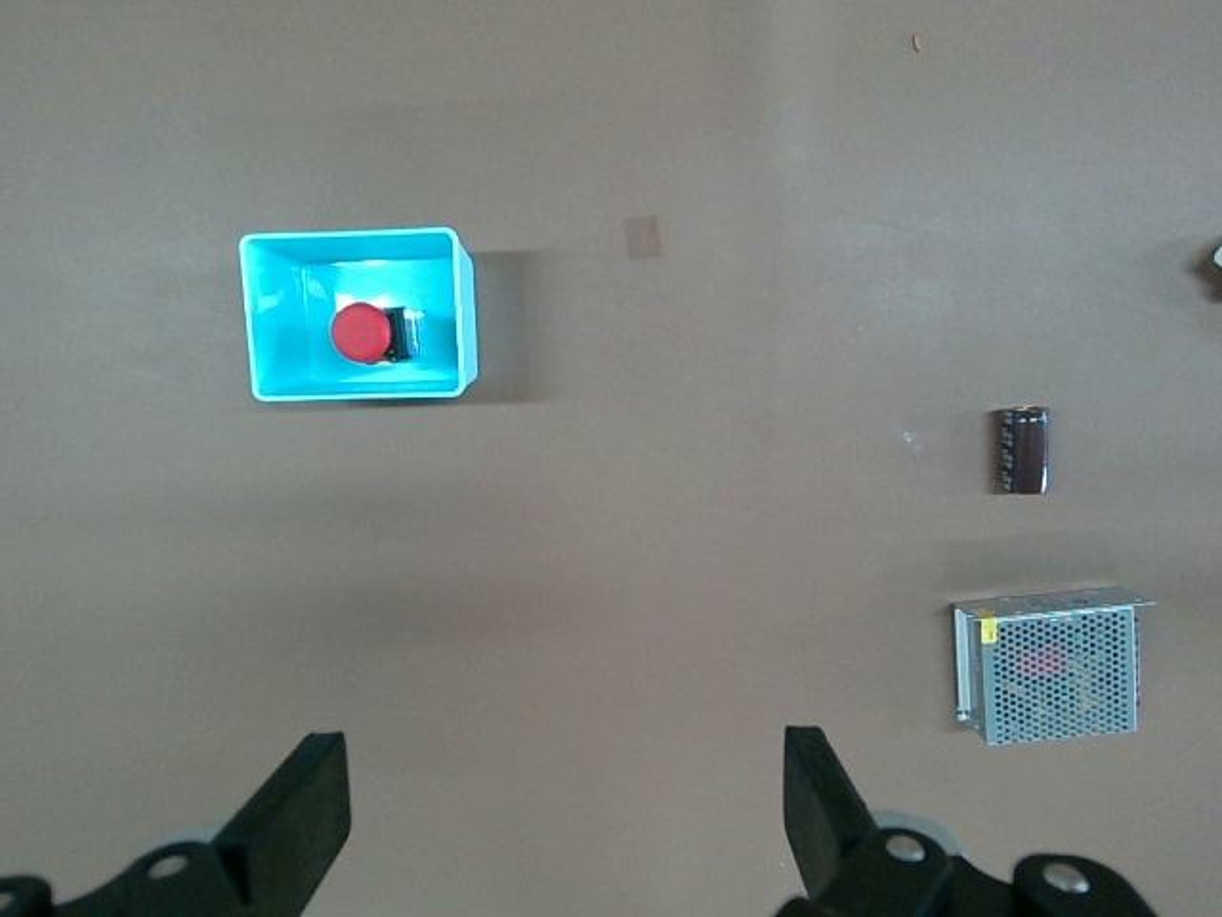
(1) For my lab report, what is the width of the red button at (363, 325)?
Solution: That'd be about 3.8 cm.
